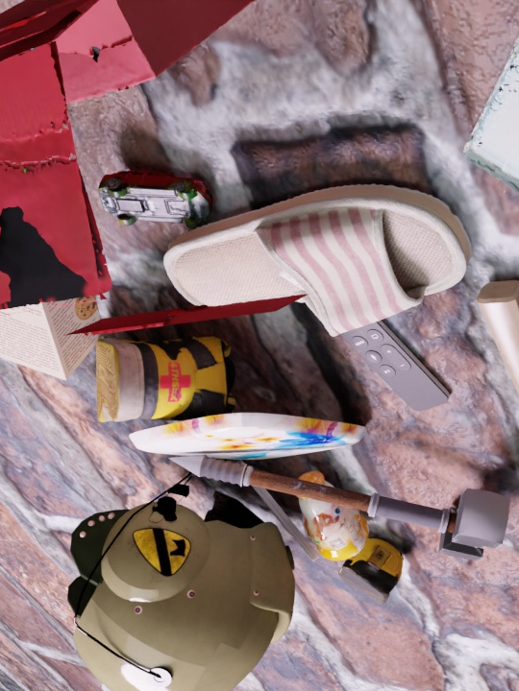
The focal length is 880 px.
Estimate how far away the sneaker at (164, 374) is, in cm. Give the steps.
Edge pixels: (95, 380), (234, 377)
True span across the line of sight ≈ 13.7 cm
Apparent span = √((234 - 95)² + (380 - 377)²) = 139 px
Depth = focal length × true span / apparent span = 880 × 13.7 / 139 = 86.7 cm
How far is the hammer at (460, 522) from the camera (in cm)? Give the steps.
Edge pixels: (172, 460), (508, 501)
True span across the line of sight ≈ 32.6 cm
Apparent span = √((508 - 172)² + (501 - 460)²) = 338 px
Depth = focal length × true span / apparent span = 880 × 32.6 / 338 = 84.9 cm
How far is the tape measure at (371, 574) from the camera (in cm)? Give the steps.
Edge pixels: (389, 543), (359, 590)
True span across the line of sight ≈ 6.4 cm
Apparent span = √((389 - 359)² + (590 - 543)²) = 56 px
Depth = focal length × true span / apparent span = 880 × 6.4 / 56 = 100.6 cm
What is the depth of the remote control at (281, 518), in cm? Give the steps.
Edge pixels: (255, 486), (317, 557)
True span across the line of sight ≈ 10.6 cm
Apparent span = √((317 - 255)² + (557 - 486)²) = 94 px
Depth = focal length × true span / apparent span = 880 × 10.6 / 94 = 99.2 cm
